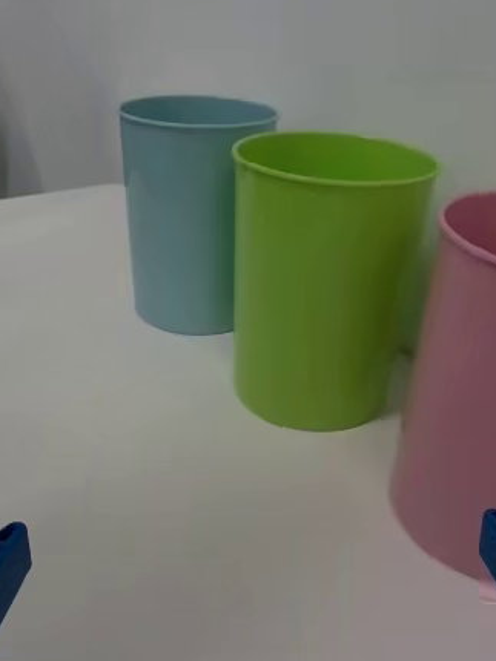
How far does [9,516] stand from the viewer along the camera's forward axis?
427 mm

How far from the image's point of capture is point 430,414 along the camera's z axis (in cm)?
38.7

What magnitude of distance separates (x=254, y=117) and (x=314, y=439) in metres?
0.368

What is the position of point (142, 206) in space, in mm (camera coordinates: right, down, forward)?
(-107, -125, 620)

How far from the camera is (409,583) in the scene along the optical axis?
393 millimetres

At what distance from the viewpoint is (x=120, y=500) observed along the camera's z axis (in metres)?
0.446

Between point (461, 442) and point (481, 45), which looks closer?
point (461, 442)

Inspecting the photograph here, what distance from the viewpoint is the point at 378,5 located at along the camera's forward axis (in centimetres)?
56.9

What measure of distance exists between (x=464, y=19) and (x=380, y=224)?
0.688ft

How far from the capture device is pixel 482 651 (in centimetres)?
35.2

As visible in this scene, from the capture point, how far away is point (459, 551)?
15.57 inches

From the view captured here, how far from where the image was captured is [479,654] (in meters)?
0.351

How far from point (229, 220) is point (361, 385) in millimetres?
214

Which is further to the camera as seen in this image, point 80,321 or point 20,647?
point 80,321

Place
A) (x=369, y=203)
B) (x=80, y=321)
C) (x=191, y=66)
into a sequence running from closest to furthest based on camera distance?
(x=369, y=203) → (x=80, y=321) → (x=191, y=66)

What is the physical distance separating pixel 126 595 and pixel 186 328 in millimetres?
337

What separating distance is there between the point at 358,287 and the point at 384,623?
0.776ft

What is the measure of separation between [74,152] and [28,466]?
0.957 metres

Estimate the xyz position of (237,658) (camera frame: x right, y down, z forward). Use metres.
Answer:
(-0.006, 0.192, 0.341)

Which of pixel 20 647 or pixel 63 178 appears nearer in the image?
pixel 20 647

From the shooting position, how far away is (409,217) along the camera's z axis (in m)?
0.445

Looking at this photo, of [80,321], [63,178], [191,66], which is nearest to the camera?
[80,321]

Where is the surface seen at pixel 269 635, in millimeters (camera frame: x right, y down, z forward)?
(13, 185, 355)
